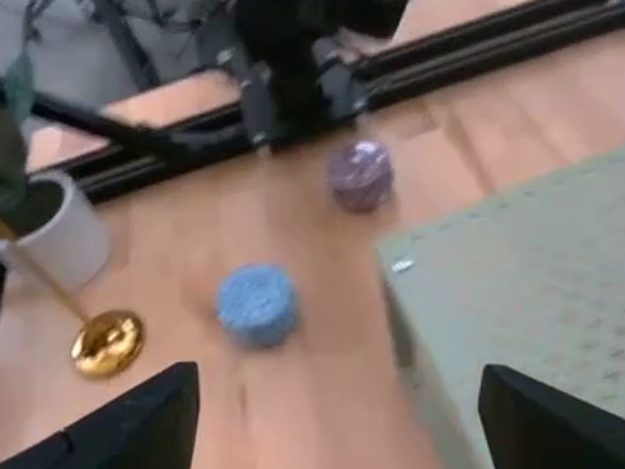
### Poking the gold candle stick holder @ (111, 339) so it moves toward the image's vertical centre line: right or left side?
left

### From the viewpoint of someone looking back toward the camera, is the gold candle stick holder @ (111, 339) on their left or right?
right

